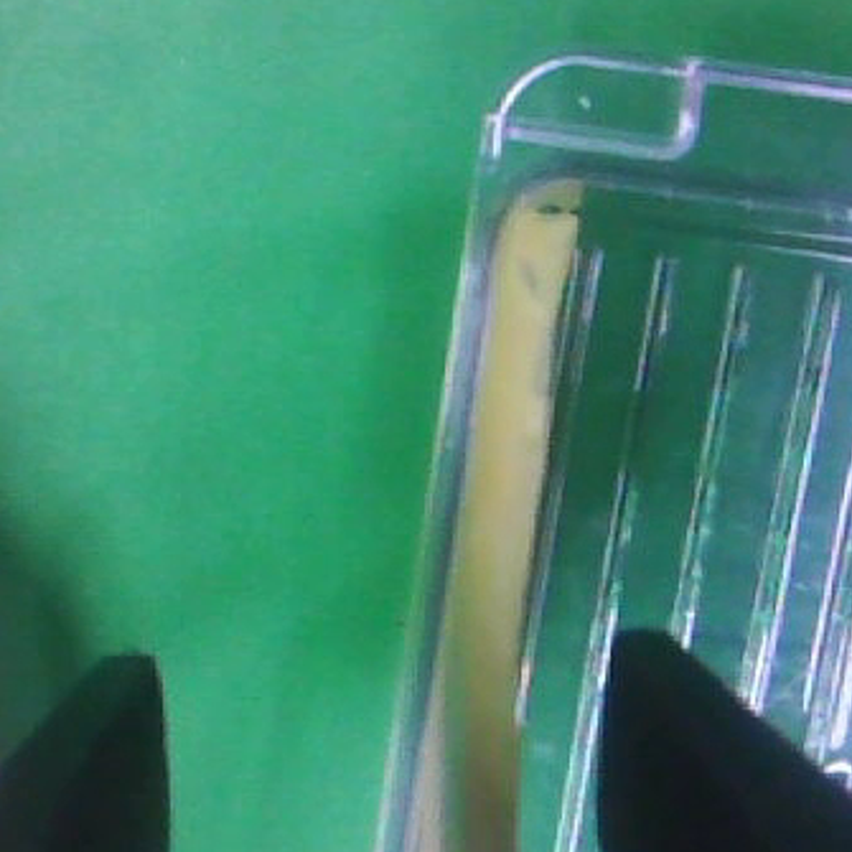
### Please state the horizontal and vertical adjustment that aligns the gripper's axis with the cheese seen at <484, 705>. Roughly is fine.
Correction is 1 cm right and 1 cm up.

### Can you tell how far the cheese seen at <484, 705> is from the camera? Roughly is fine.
It's about 11 cm away.

